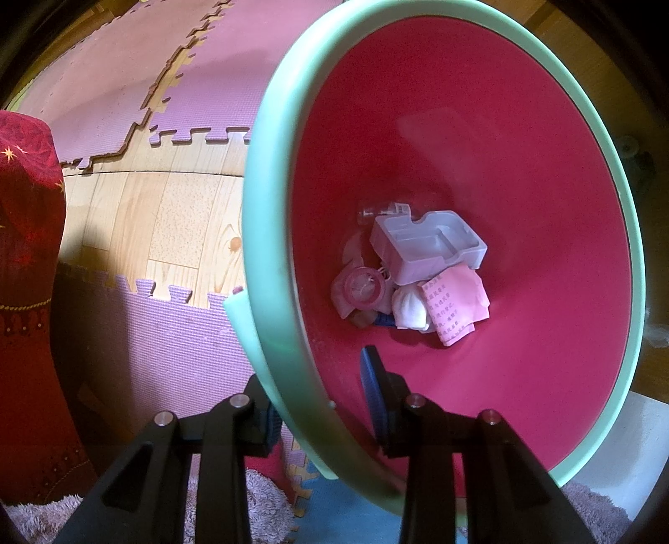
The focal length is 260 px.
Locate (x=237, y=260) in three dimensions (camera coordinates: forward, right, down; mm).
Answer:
(295, -106, -31)

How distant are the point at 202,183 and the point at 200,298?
148mm

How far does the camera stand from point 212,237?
292 millimetres

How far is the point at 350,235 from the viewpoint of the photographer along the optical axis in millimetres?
268

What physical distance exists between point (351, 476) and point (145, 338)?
0.343 metres

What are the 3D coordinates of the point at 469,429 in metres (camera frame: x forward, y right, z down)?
(0.065, 0.047, 0.047)

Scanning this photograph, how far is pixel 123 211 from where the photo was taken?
0.912 feet

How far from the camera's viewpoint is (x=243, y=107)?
0.923 ft

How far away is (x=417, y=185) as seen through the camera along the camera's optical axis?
9.79 inches

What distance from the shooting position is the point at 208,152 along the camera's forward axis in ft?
0.933

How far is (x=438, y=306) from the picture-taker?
0.236 metres

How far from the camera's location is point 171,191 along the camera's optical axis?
0.929 feet

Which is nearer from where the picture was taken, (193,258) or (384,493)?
(384,493)

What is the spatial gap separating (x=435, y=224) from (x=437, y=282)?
8.2cm

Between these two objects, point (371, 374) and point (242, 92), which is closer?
point (371, 374)

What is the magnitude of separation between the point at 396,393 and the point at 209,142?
0.357 metres

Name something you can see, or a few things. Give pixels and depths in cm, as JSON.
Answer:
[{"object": "bin", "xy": [268, 260], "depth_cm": 5.6}]
